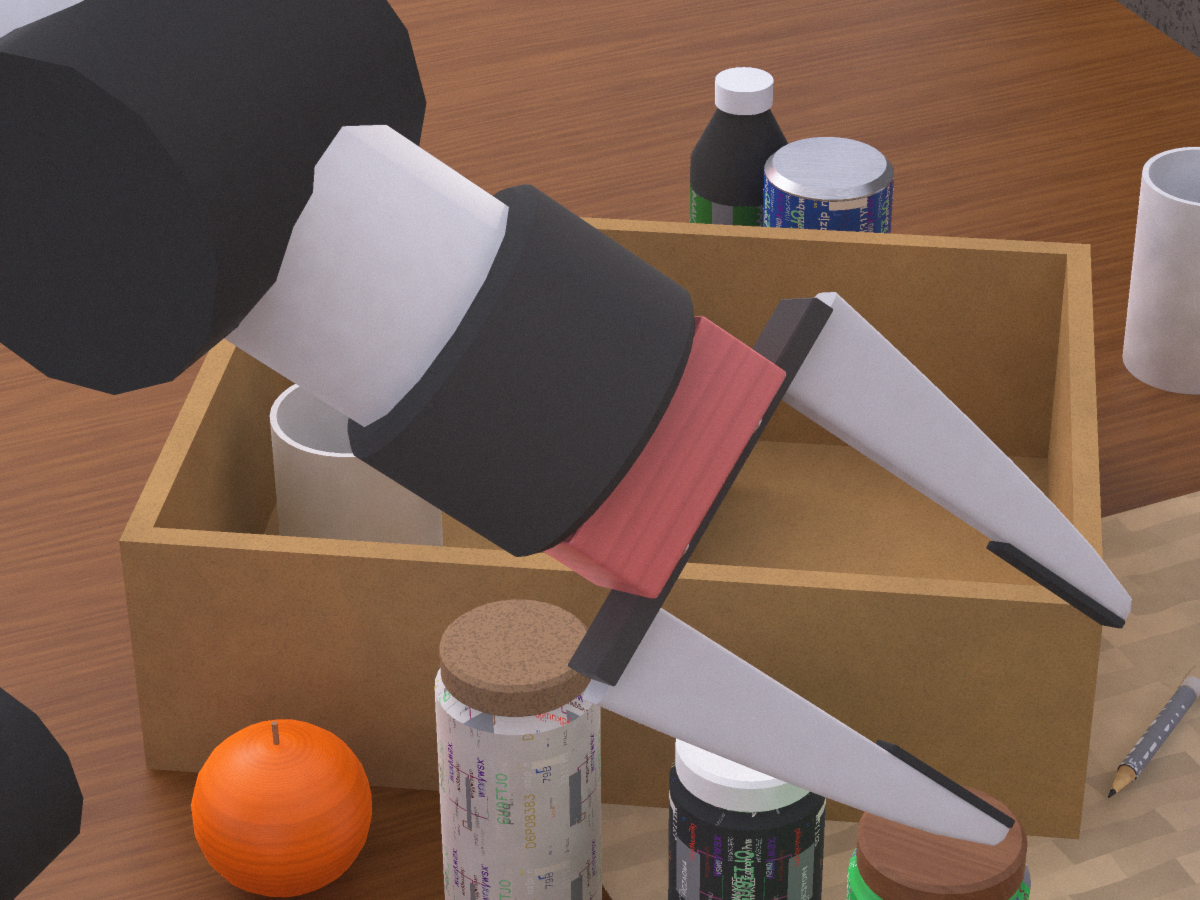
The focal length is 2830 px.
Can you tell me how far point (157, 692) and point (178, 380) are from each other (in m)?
0.33

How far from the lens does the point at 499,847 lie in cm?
109.3

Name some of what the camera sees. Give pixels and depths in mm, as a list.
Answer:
- pen [1156, 734]: 1228 mm

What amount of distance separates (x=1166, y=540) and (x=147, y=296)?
0.85 meters

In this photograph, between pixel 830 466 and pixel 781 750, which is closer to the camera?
pixel 781 750

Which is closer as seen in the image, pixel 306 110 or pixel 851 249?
pixel 306 110

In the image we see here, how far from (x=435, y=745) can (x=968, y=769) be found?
22.4 cm

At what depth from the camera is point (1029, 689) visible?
114.5 centimetres

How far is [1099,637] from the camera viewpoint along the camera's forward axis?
1.13 meters

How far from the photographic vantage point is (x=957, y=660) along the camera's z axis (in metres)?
1.14

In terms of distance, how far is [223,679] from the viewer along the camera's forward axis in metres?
1.20

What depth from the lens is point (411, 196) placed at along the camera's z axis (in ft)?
2.05

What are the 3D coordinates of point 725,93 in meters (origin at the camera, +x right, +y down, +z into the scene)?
(0.065, -0.183, 1.456)

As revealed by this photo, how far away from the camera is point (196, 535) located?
1.17m

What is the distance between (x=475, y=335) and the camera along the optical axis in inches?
24.37

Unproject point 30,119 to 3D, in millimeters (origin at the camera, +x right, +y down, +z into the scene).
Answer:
(-119, -69, 590)

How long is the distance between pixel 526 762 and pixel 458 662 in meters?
0.05

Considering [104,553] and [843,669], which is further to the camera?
[104,553]
